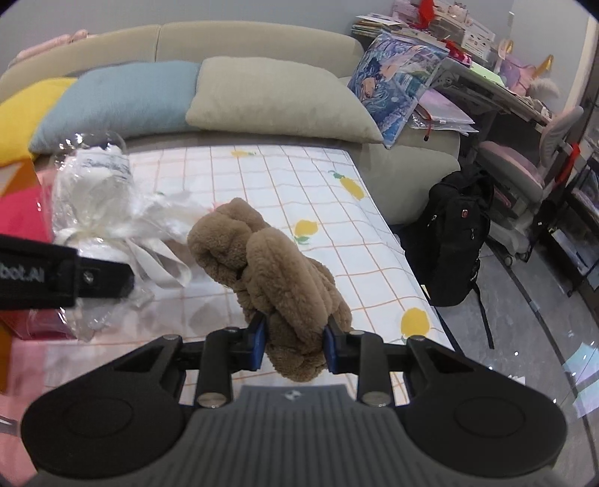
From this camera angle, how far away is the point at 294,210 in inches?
16.15

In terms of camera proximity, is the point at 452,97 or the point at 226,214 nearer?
the point at 226,214

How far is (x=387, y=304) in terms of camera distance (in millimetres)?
314

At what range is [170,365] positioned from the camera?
0.07 m

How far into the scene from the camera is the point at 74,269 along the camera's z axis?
0.07m

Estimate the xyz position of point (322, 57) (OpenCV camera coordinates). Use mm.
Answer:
(125, -881, 1050)

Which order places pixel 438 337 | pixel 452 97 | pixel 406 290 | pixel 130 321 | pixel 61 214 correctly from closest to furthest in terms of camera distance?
pixel 61 214 → pixel 130 321 → pixel 438 337 → pixel 406 290 → pixel 452 97

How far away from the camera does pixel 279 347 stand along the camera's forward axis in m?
0.13

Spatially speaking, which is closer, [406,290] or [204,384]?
[204,384]

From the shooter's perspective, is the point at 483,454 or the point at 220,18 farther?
the point at 220,18

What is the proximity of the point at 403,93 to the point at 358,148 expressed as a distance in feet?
0.71

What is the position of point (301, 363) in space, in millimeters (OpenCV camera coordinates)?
(3, 54, 128)

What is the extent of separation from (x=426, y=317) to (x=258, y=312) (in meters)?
0.25

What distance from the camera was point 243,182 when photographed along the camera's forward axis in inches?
17.38

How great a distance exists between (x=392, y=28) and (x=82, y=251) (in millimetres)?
1380

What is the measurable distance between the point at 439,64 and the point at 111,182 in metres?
0.80

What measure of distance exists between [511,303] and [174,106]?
1337 millimetres

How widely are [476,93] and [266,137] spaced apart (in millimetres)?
1057

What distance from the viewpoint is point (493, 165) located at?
999 mm

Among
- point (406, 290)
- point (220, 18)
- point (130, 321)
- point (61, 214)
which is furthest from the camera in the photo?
point (220, 18)

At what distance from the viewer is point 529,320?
33.81 inches

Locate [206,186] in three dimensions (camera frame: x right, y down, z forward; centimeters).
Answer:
(-14.0, -10.4, 42.1)

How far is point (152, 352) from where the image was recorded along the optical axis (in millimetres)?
76
